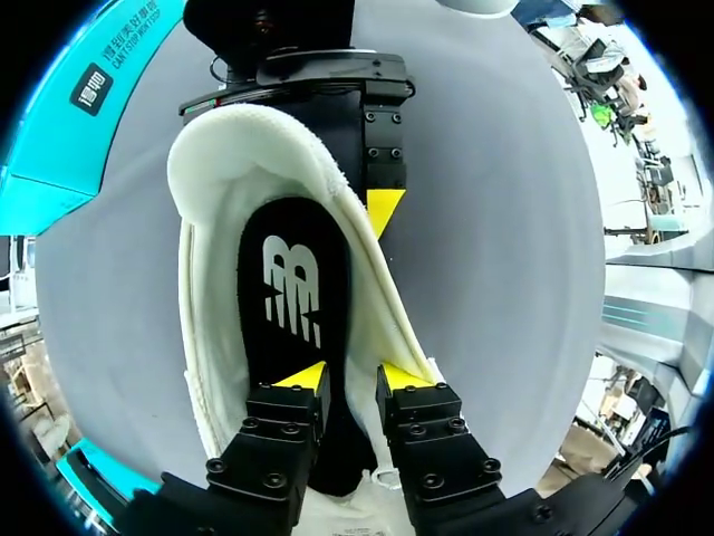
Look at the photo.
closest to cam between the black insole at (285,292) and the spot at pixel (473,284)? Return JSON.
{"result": "black insole at (285,292)"}
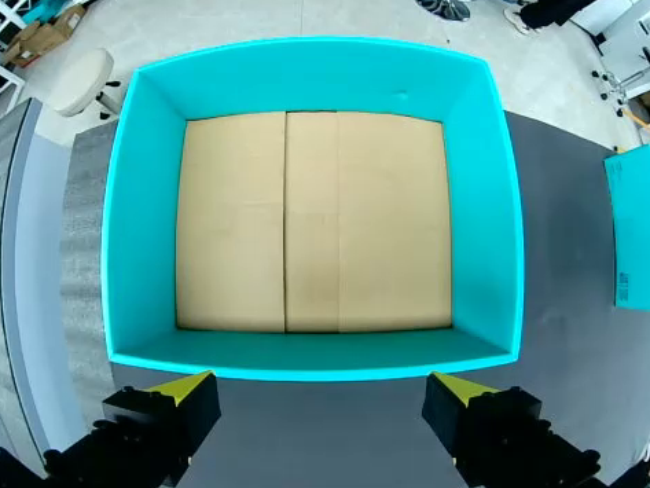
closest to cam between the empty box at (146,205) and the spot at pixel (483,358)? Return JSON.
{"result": "spot at pixel (483,358)"}
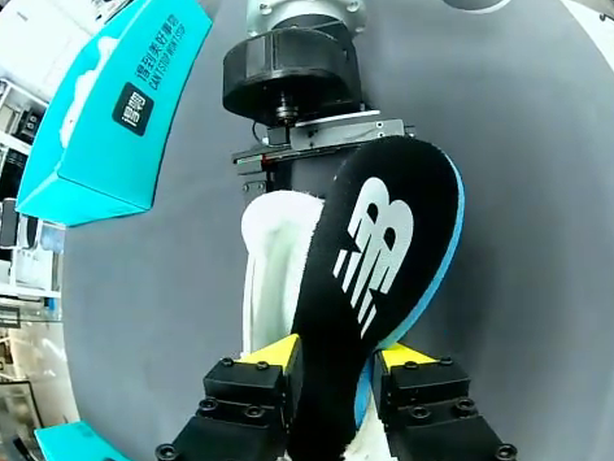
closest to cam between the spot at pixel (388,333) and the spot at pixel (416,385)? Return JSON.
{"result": "spot at pixel (416,385)"}
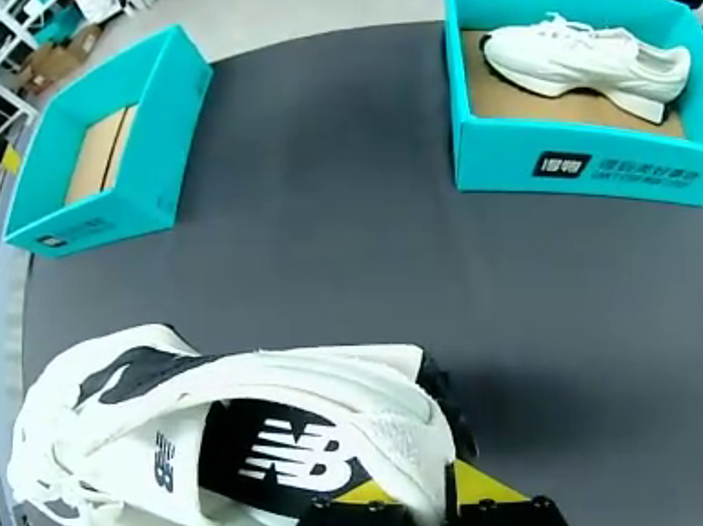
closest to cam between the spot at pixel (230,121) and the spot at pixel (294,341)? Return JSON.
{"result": "spot at pixel (294,341)"}
